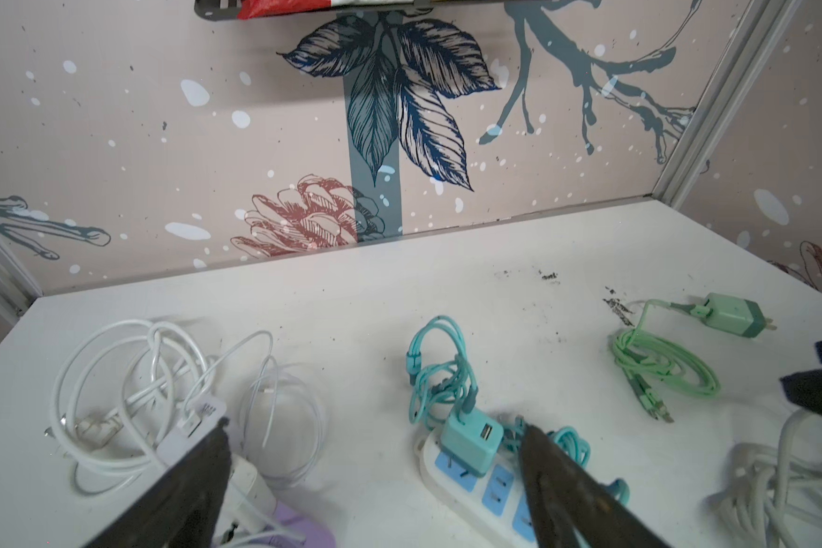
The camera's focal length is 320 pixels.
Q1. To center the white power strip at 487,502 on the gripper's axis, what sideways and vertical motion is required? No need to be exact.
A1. Right: 9 cm, down: 18 cm

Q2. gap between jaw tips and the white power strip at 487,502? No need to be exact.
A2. Around 22 cm

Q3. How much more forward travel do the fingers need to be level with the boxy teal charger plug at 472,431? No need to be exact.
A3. Around 10 cm

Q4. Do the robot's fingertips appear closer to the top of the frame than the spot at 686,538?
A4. Yes

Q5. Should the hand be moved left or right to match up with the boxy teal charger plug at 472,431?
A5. Right

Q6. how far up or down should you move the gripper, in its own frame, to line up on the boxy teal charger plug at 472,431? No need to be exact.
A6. Down: 13 cm

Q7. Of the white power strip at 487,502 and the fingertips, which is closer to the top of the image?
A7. The fingertips

